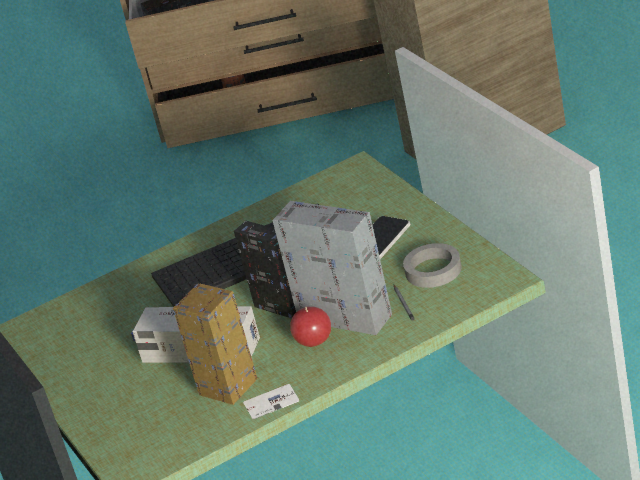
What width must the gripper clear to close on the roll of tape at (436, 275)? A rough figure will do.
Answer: 10 cm.
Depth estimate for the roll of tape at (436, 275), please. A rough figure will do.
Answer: 321 cm.
